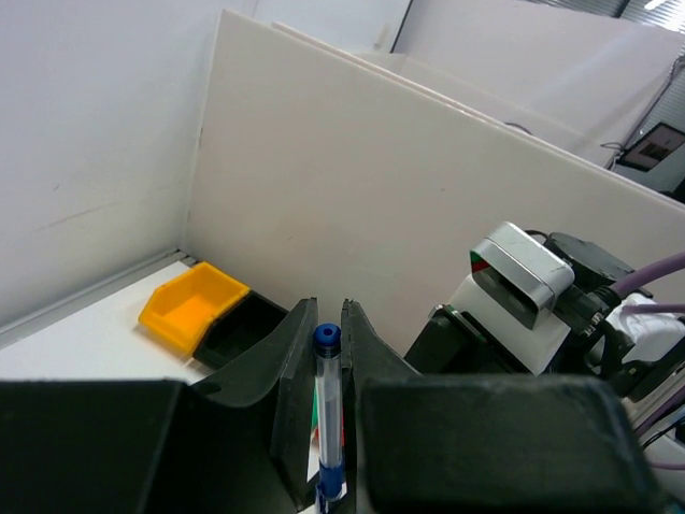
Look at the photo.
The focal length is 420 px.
[request] Estimate the distance from the camera to the point at 512,248.
A. 0.19 meters
B. 0.07 meters
C. 0.12 meters
[reply] A
[request] Let me know whether the point at 217,230 is farther from the camera than 0.6 meters.
A. No
B. Yes
[reply] B
[request] Please report the distance between the lens and the point at 467,85.
A. 1.90 meters
B. 4.17 meters
[reply] A
